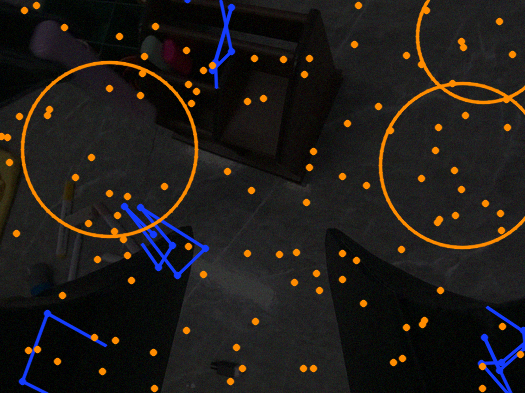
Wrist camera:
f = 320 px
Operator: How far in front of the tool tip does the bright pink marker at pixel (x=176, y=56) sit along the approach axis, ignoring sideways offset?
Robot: 246 mm
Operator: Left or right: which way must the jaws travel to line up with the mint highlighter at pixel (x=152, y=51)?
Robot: left
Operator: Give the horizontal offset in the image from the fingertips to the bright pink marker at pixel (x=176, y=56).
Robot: left by 93 mm
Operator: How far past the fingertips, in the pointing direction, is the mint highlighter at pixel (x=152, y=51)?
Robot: 245 mm
